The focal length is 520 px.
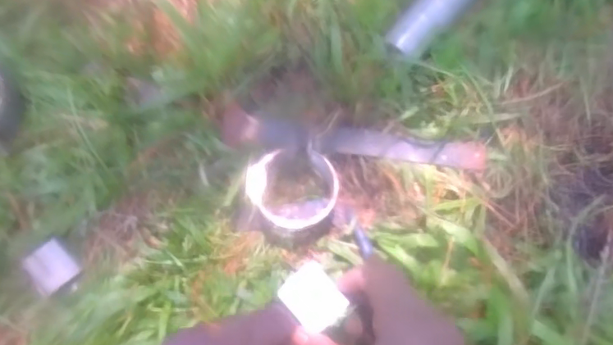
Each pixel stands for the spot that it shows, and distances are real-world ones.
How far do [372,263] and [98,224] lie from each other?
28.4 centimetres

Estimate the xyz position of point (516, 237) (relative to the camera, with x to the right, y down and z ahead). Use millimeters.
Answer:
(212, 66, 527)

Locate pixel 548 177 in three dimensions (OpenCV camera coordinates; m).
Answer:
(0.250, 0.005, 0.541)

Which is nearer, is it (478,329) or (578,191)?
(478,329)

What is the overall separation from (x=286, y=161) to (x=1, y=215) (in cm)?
28.6

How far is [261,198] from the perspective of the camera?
0.54m

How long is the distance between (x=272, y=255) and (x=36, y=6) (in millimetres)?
351

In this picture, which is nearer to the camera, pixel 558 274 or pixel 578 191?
pixel 558 274

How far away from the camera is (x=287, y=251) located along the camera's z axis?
523 millimetres

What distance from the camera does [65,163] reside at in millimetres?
496

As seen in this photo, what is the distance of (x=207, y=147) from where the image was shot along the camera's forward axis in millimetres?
533

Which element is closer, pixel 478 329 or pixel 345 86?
pixel 478 329

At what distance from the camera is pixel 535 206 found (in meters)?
0.54

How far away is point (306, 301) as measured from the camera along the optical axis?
401mm

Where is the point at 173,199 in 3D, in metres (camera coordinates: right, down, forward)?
(-0.129, 0.026, 0.499)

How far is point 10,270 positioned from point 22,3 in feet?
0.88

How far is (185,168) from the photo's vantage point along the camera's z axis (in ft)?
1.72

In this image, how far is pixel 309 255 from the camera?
52.7 cm

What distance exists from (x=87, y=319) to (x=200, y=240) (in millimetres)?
123

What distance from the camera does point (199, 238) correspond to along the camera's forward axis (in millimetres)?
503
